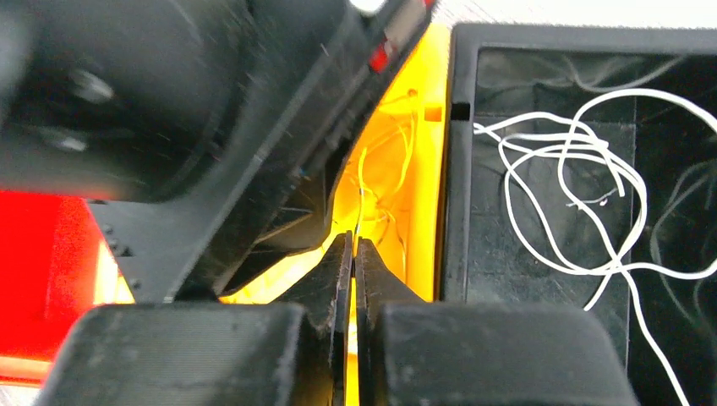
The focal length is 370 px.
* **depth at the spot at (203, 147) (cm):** 7
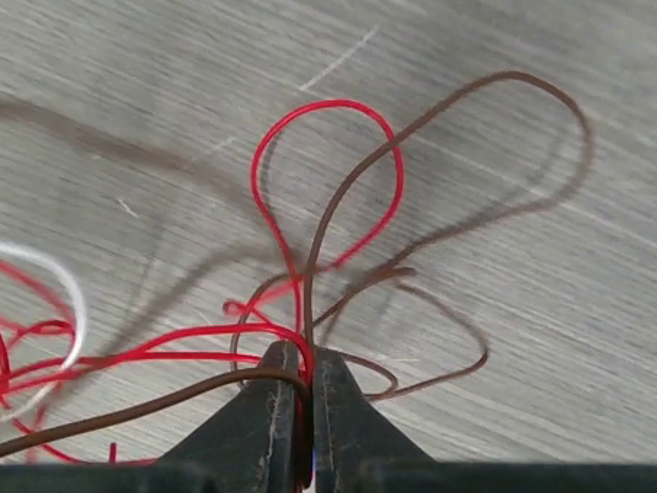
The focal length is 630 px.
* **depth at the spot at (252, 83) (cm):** 19
